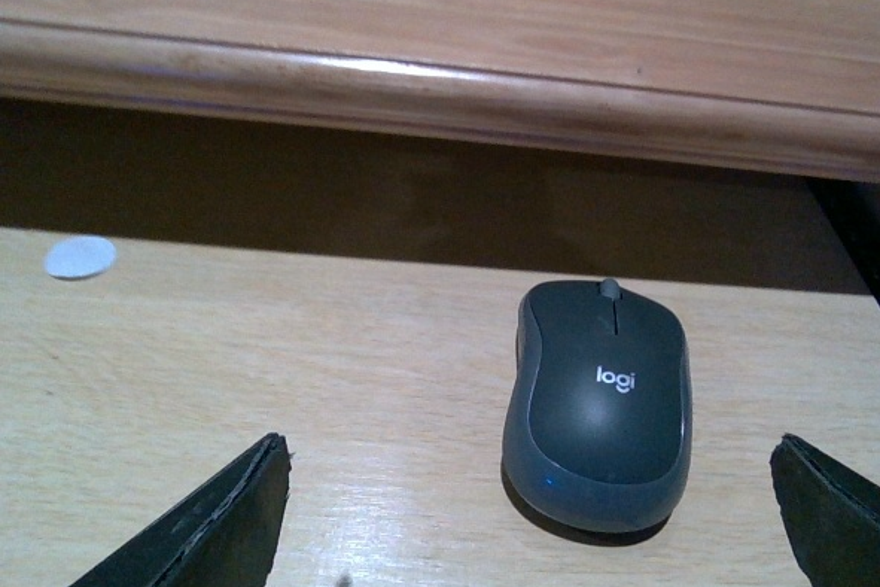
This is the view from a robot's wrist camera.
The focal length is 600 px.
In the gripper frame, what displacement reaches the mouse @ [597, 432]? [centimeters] Using the gripper's own axes, the move from the fingertips to the mouse @ [597, 432] is 2.5 centimeters to the right, 3.6 centimeters down and 4.9 centimeters forward.
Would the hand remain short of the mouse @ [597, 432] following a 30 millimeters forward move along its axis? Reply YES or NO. YES
